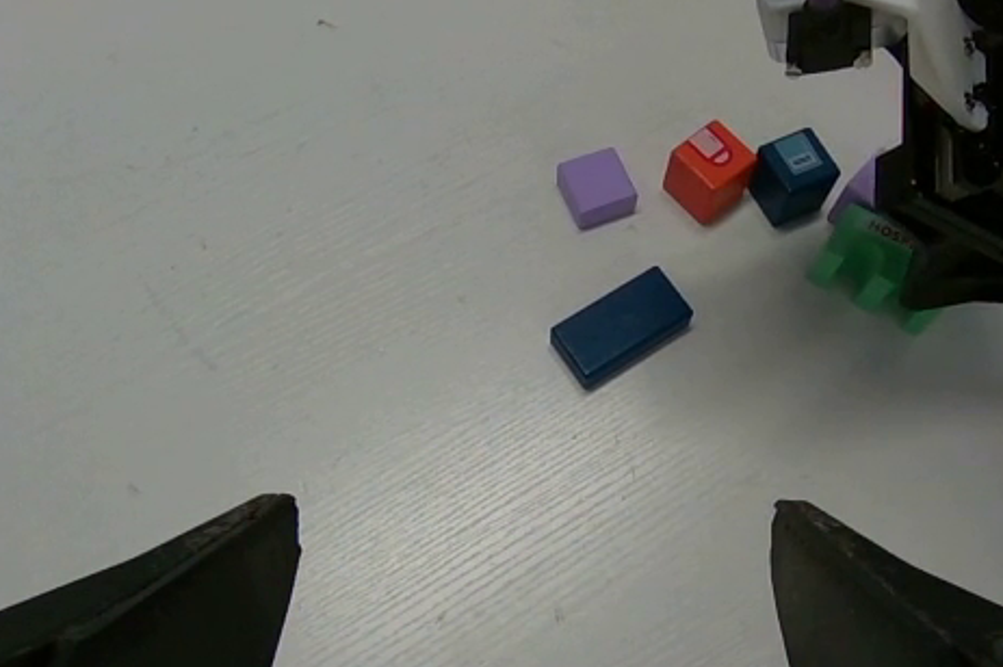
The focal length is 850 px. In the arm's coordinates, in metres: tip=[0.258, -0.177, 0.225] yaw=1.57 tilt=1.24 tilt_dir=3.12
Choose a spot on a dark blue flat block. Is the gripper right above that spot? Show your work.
Dark blue flat block: at (620, 323)
Going straight down, the gripper lands at: (515, 644)
Offset right in the picture ≈ 0.043 m
Offset up in the picture ≈ 0.139 m
Picture right, in the arm's axes = (cos(yaw), sin(yaw)) = (cos(1.57), sin(1.57)) = (0.001, 1.000)
Picture up, in the arm's axes = (-sin(yaw), cos(yaw)) = (-1.000, 0.001)
Move = offset right × picture right + offset up × picture up = 0.043 × (0.001, 1.000) + 0.139 × (-1.000, 0.001) = (-0.139, 0.043) m
New position = tip + move = (0.258, -0.177) + (-0.139, 0.043) = (0.119, -0.134) m
Length of the move = √((-0.139)² + 0.043²) = 0.145 m
Lined up (within 0.02 m)? 0.145 ≥ 0.02, so no
